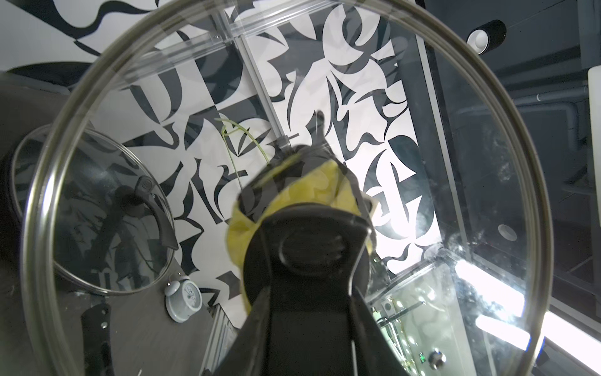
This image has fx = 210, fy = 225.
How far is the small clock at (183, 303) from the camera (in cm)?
50.6
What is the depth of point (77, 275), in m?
0.327
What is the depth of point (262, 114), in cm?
68.2
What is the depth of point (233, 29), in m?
0.609
